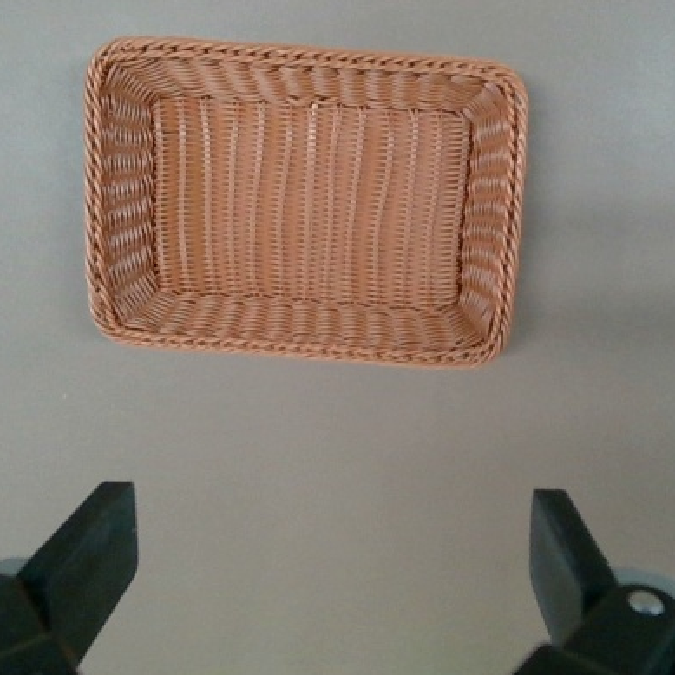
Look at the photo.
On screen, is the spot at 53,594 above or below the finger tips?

Below.

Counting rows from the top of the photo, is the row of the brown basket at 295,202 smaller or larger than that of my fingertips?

Smaller.

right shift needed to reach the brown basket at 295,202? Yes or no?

No.

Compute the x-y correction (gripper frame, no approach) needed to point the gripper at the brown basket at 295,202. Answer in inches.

Left 2.4 in, up 3.3 in.

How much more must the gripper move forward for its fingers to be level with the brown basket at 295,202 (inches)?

17.0 in.

